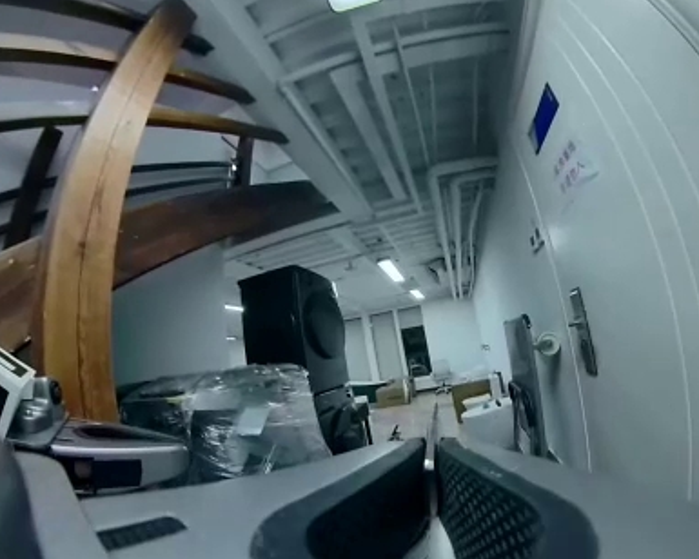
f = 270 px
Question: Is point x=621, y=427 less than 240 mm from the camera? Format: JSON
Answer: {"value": false}

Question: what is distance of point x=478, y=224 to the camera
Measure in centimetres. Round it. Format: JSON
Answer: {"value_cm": 282}

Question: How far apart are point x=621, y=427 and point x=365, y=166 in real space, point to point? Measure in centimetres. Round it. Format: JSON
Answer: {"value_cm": 237}

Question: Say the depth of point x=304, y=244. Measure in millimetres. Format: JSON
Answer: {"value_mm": 3413}

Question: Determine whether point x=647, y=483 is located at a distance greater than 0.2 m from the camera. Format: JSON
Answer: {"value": true}

